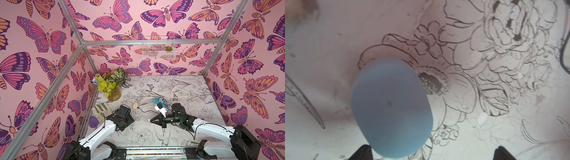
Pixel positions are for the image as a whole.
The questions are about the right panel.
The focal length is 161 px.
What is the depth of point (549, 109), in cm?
18.3
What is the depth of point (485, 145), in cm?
16.2
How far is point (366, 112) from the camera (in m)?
0.085
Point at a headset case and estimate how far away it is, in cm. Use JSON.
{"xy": [390, 106], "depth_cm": 8.7}
